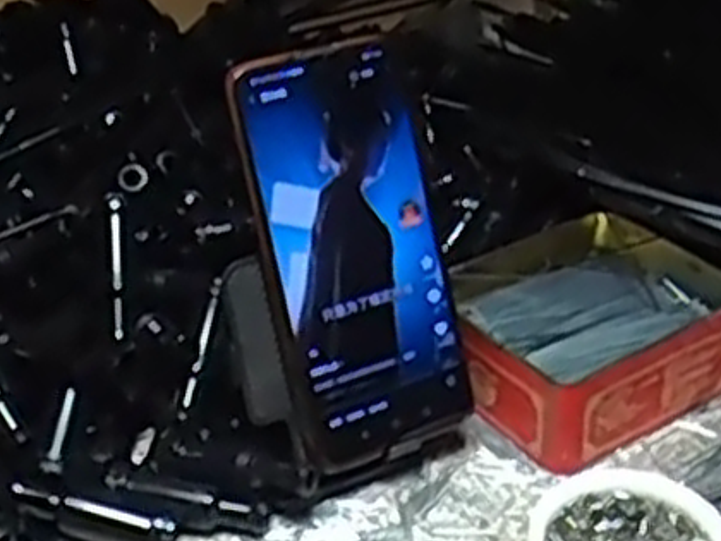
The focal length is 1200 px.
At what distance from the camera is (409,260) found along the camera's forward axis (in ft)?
1.645

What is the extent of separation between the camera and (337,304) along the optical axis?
488 mm

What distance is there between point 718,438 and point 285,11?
0.403m

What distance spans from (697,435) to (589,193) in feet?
0.418

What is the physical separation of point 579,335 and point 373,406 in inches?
4.55

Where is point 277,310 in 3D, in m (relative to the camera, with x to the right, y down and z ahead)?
(-0.033, 0.016, 0.476)

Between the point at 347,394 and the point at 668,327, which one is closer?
the point at 347,394

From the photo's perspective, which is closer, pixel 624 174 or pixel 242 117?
pixel 242 117

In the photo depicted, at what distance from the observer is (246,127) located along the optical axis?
465 mm

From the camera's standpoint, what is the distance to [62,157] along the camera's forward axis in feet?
1.863

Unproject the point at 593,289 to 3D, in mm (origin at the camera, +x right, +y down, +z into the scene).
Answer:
(115, 9, 595)

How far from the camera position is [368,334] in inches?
19.52

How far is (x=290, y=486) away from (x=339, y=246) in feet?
0.322

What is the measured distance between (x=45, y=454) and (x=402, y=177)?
18.3 cm

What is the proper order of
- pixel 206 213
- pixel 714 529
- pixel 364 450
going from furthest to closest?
1. pixel 206 213
2. pixel 364 450
3. pixel 714 529

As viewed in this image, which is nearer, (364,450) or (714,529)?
(714,529)

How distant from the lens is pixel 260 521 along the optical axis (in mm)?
489

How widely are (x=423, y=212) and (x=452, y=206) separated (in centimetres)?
12.2

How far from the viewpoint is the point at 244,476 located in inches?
19.20

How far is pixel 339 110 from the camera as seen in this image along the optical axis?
47.9 cm

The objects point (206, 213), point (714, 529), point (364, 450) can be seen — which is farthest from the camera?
point (206, 213)

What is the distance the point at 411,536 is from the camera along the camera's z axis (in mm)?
487

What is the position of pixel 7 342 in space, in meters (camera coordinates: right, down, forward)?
(-0.148, 0.030, 0.503)
